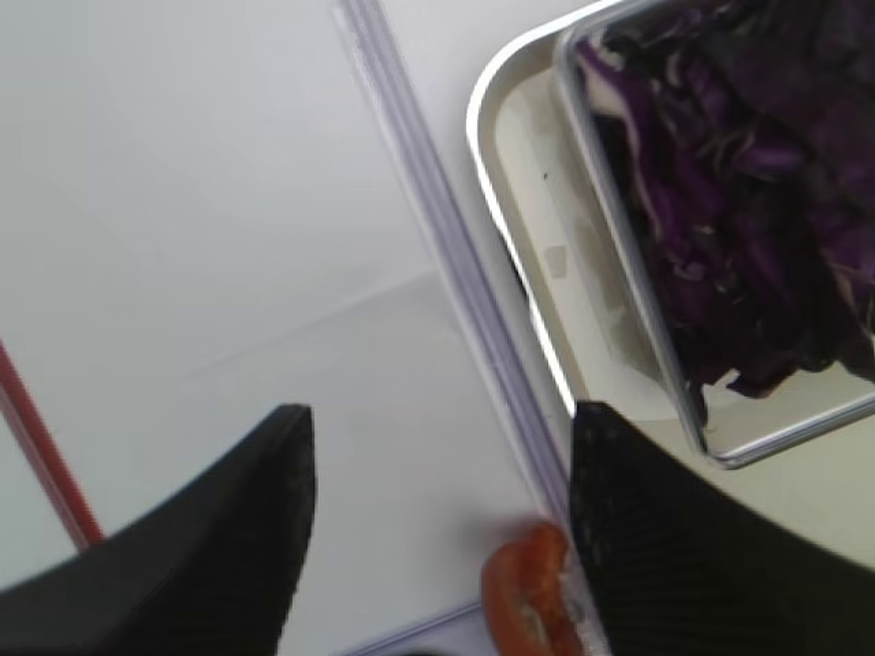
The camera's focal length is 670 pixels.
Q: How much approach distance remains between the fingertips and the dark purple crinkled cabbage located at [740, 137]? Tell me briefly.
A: The dark purple crinkled cabbage located at [740, 137]: 3.9 in.
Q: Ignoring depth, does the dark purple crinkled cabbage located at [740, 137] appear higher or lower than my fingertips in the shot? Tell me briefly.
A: The dark purple crinkled cabbage located at [740, 137] is higher in the shot.
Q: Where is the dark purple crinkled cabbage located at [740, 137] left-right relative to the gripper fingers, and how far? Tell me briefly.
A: Probably 3.5 in to the right.
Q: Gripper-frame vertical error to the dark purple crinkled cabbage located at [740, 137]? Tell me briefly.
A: Target offset 1.6 in up.
